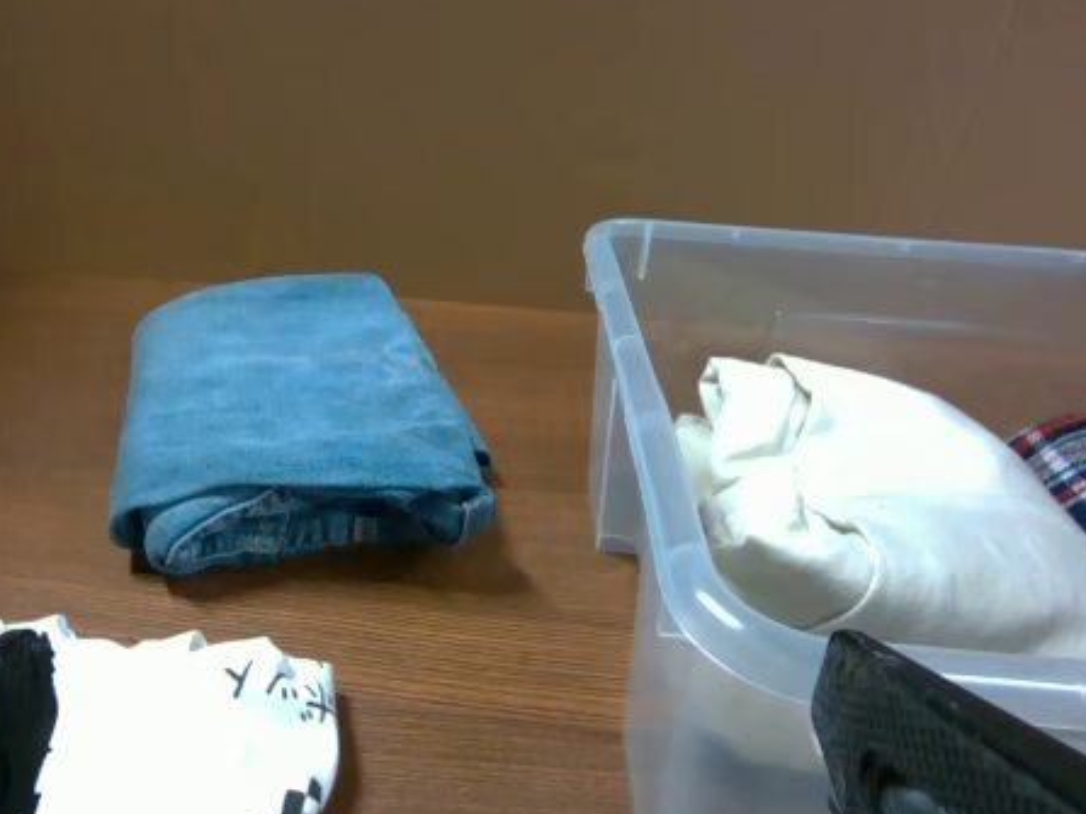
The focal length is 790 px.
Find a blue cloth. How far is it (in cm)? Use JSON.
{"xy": [302, 441], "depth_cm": 35.9}
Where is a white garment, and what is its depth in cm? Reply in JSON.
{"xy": [193, 739], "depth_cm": 24.3}
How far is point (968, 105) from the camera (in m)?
0.515
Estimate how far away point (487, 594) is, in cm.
34.7
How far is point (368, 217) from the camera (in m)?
0.596
